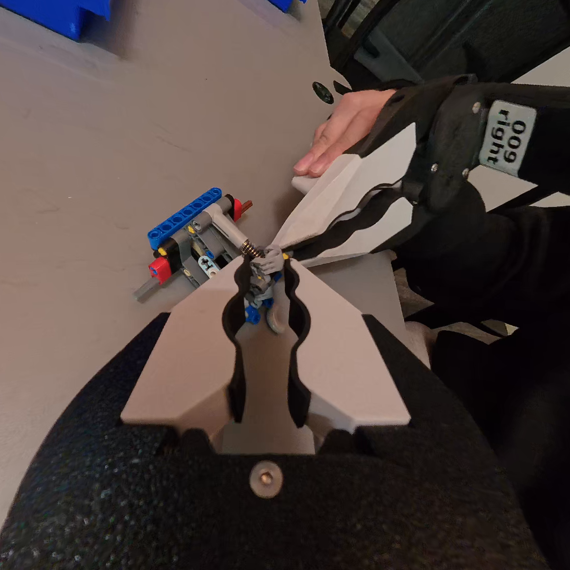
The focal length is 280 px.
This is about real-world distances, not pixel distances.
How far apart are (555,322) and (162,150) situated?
1.235 ft

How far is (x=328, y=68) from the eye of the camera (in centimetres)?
40.4

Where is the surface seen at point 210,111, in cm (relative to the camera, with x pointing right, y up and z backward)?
(-6.6, 15.1, -24.0)

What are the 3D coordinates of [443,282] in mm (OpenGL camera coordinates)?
(202, 3, -369)

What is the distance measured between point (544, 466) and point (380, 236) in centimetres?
21.7

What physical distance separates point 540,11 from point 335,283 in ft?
3.366

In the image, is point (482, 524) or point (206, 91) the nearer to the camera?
point (482, 524)

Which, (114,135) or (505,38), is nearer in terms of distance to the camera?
(114,135)

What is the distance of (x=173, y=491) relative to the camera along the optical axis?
4.6 cm

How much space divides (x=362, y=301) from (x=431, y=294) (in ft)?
0.632

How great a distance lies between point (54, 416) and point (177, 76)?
263mm

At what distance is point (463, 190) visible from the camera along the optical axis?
28.9cm

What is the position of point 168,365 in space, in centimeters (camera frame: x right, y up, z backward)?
(-3.3, -2.2, -7.5)

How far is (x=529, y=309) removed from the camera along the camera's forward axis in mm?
329

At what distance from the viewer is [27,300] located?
123 millimetres

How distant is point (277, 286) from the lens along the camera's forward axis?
0.687 feet

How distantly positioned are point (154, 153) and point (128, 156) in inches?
0.71

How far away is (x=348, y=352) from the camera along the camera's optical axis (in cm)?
8.3

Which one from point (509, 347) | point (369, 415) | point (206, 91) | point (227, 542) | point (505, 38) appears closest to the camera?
point (227, 542)

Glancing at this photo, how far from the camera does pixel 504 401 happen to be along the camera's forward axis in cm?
26.3

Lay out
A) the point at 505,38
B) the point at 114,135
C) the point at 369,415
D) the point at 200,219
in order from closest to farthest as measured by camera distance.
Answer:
the point at 369,415 < the point at 200,219 < the point at 114,135 < the point at 505,38

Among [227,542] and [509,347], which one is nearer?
[227,542]

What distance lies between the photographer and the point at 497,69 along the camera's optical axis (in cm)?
88.4
